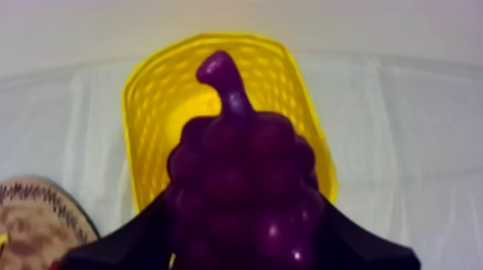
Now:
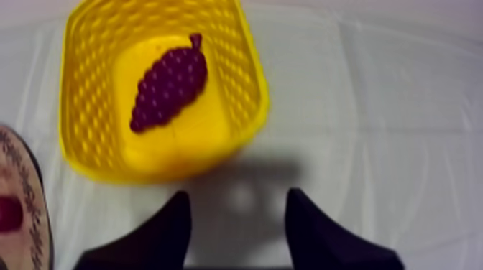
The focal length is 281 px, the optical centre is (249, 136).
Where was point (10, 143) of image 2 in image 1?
[62, 204]
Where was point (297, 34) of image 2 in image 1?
[342, 85]
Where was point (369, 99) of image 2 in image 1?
[408, 147]
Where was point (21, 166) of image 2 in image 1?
[78, 229]
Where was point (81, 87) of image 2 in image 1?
[145, 162]
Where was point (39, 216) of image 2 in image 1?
out of view
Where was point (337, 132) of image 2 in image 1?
[381, 183]
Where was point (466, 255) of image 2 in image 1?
out of view
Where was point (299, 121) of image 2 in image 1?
[348, 176]
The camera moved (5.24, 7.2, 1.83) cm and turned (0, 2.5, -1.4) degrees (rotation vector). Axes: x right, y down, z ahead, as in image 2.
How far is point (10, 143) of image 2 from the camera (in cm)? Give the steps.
In image 1: (62, 204)
Lens distortion: too large to triangulate
Depth ≈ 26.4 cm
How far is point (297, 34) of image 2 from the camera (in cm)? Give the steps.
In image 1: (342, 85)
Lens distortion: too large to triangulate
Depth ≈ 36.8 cm
